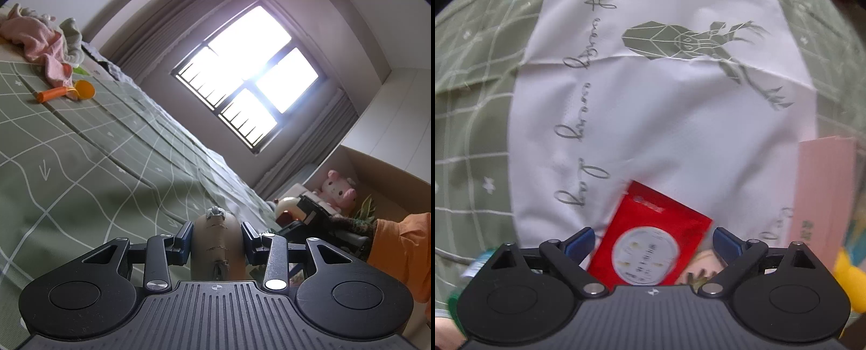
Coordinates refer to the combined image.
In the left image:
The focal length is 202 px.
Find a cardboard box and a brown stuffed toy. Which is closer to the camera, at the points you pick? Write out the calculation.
Cardboard box: at (382, 175), depth ≈ 121.7 cm
Brown stuffed toy: at (217, 248), depth ≈ 10.5 cm
Depths: 10.5 < 121.7
Closer: brown stuffed toy
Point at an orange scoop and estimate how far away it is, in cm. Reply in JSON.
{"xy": [54, 94], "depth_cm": 19.0}
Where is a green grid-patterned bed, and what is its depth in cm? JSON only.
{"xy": [81, 167], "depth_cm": 16.2}
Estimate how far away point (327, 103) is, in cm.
229.7
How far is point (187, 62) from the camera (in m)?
1.986
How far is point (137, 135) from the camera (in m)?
0.391
